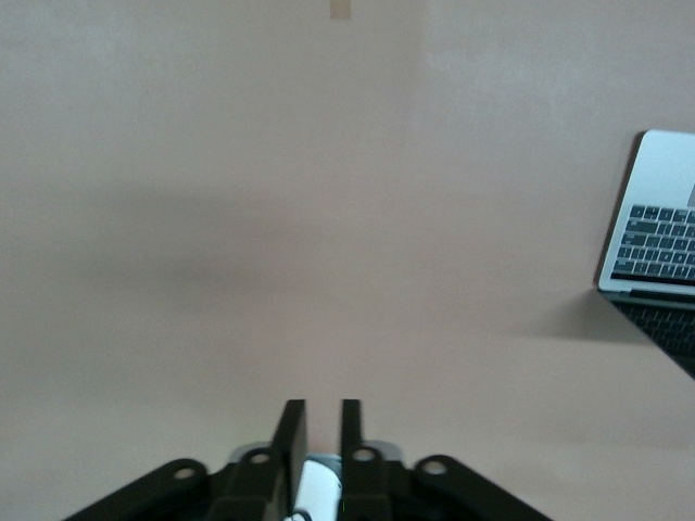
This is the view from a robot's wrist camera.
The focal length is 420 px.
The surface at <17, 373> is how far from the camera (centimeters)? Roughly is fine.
64 cm
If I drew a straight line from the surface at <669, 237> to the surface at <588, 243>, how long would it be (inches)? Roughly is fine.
4 in
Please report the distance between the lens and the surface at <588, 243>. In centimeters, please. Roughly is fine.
56 cm
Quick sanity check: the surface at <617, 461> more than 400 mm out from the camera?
yes
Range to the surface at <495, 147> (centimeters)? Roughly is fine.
52 cm
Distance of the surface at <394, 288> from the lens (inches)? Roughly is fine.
23 in
